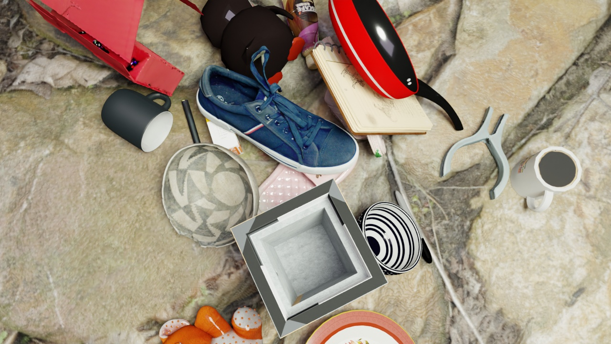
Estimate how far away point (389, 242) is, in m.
0.700
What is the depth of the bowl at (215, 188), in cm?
74.7
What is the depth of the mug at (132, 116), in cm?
79.7
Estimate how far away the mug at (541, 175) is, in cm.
74.2
